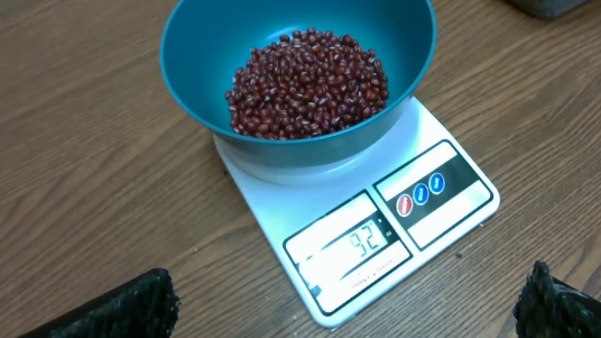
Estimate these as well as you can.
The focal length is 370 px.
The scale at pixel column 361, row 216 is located 0.15 meters from the end effector's fingertips.
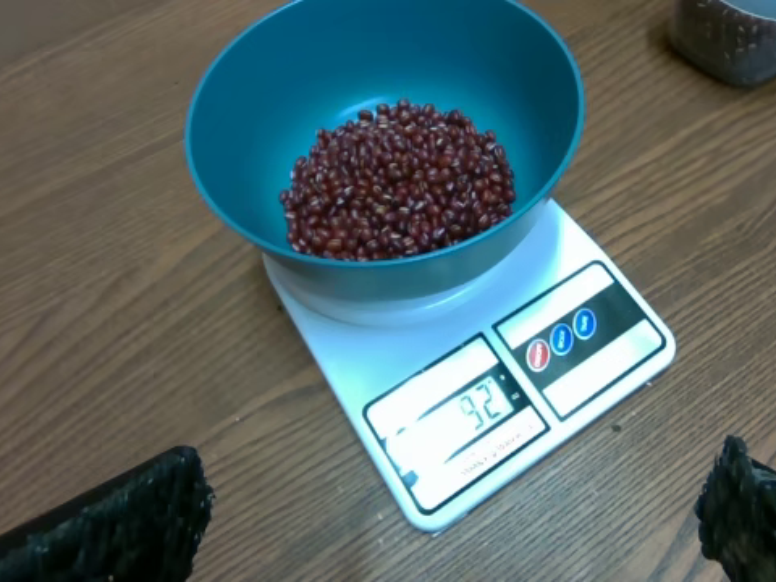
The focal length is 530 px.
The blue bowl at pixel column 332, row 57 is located 0.25 meters from the end effector's fingertips.
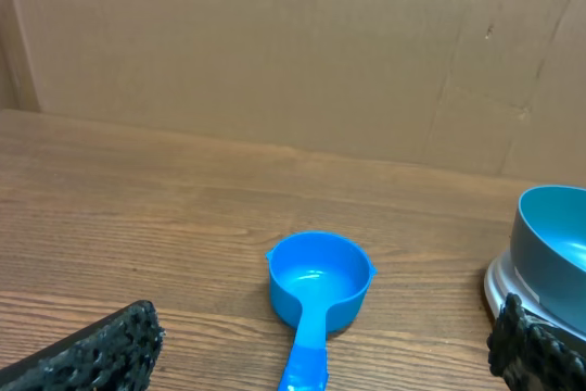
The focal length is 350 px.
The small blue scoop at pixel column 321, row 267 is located 0.25 meters from the end effector's fingertips.
